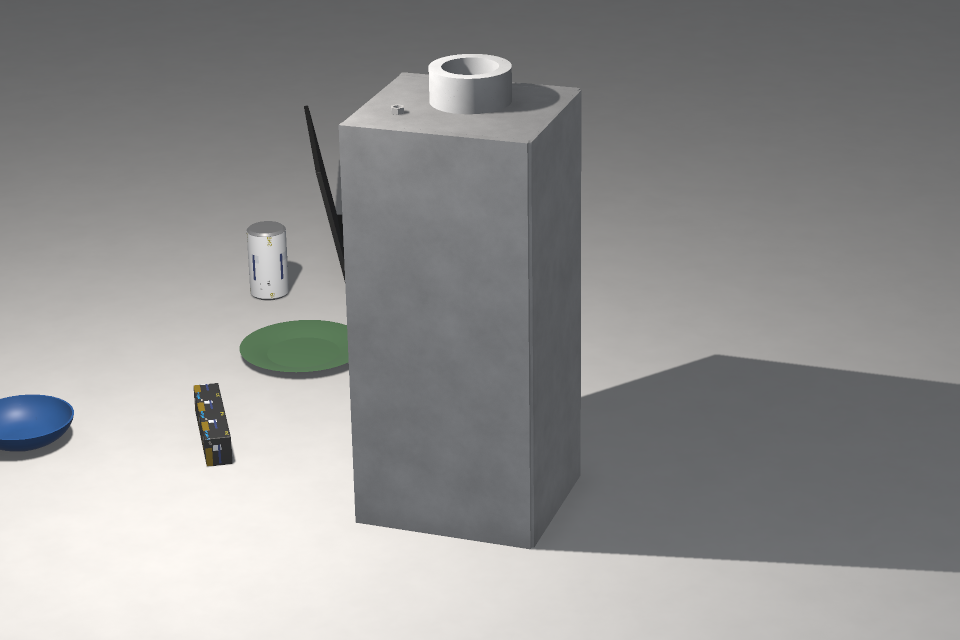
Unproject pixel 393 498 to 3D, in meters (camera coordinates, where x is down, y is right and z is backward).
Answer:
(0.244, -0.118, -3.129)

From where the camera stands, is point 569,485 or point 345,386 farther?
point 345,386

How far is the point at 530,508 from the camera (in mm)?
3066

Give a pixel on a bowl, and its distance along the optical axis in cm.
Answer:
(32,421), 345.6 cm

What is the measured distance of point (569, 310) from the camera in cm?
312.3

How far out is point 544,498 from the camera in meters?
3.114

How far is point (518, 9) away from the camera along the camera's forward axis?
5495mm

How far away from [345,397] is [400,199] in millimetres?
657

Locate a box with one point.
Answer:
[212,425]

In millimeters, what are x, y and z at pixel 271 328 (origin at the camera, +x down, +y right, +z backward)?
(14, -341, -3743)

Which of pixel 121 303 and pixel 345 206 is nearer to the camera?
pixel 345 206

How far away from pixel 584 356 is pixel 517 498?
2.073ft

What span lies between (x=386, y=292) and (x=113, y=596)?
0.534 metres

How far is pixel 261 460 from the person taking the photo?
3343mm

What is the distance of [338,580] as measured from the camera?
3021mm

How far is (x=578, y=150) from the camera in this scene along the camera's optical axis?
3073 millimetres

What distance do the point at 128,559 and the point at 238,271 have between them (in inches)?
39.92

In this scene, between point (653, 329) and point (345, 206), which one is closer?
point (345, 206)

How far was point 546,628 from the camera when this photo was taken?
114.27 inches
